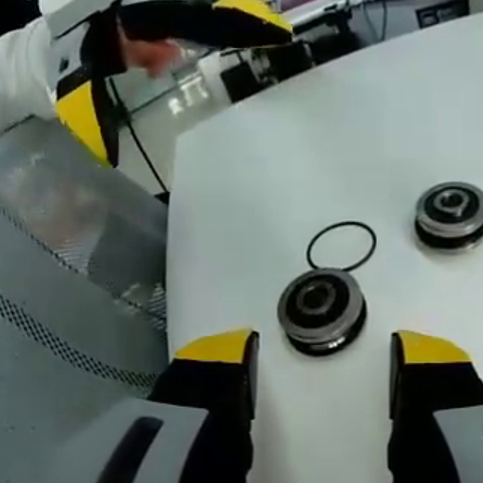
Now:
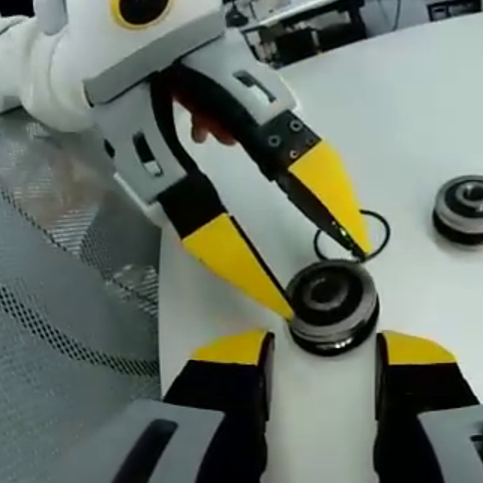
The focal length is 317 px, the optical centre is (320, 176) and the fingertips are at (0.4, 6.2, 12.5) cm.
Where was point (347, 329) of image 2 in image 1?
[338, 330]
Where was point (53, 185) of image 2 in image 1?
[58, 209]
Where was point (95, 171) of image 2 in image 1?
[96, 195]
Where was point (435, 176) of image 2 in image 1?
[418, 183]
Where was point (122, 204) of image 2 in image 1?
[126, 227]
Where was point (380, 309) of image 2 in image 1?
[367, 312]
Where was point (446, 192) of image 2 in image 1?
[425, 201]
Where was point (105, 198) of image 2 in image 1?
[109, 221]
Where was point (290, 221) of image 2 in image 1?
[285, 235]
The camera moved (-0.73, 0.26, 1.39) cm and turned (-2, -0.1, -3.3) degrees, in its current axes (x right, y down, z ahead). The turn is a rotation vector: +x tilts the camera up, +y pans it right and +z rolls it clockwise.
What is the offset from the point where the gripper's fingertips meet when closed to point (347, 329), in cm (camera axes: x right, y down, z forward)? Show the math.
Same point in image 1: (338, 330)
Lens distortion: too large to triangulate
Estimated depth ≈ 11.3 cm
Right of the camera ≈ 1.1 cm
Down from the camera ≈ 5.9 cm
From the fingertips = (right, down, depth) - fingertips = (1.1, 5.9, 11.3) - (0.4, 6.2, 12.5) = (0.7, -0.3, -1.2) cm
Would closing now pinch that exact spot? yes
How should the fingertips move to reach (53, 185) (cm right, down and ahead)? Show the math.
Same point in image 1: (58, 209)
Lens distortion: too large to triangulate
Estimated depth ≈ 20.2 cm
Right of the camera ≈ -23.1 cm
Down from the camera ≈ 0.7 cm
From the fingertips = (right, down, depth) - fingertips = (-23.1, 0.7, 20.2) - (0.4, 6.2, 12.5) = (-23.5, -5.5, 7.7) cm
Would closing now pinch that exact spot? no
